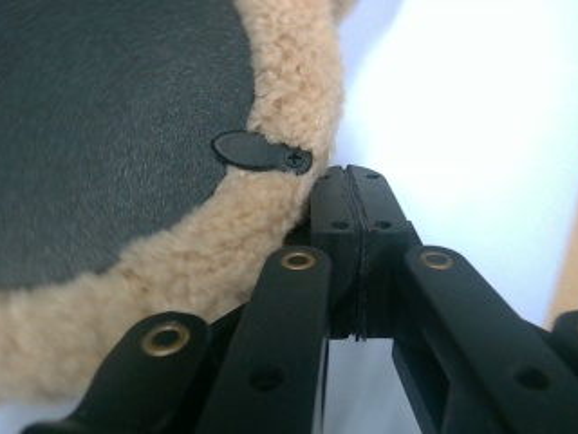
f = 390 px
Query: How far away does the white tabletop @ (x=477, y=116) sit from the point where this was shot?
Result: 12.2 centimetres.
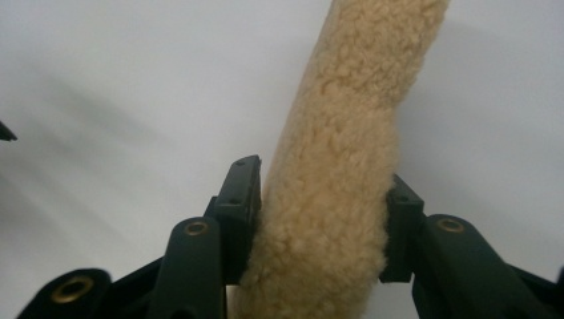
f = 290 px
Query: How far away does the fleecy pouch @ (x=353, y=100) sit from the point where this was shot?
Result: 8.7 centimetres.
